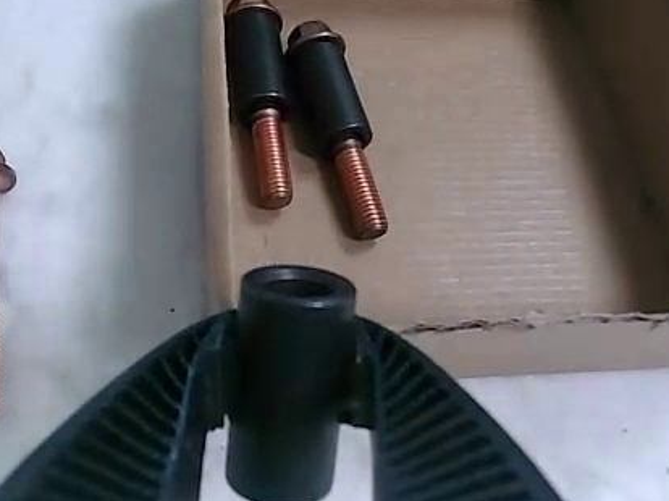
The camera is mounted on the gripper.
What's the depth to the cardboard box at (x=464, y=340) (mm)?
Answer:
171 mm
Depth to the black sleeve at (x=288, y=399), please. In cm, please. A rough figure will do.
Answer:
12 cm
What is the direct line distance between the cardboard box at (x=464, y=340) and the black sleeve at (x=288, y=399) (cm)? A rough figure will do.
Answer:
6 cm
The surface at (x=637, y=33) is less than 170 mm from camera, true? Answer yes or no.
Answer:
no
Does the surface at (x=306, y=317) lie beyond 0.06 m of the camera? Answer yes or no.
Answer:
yes
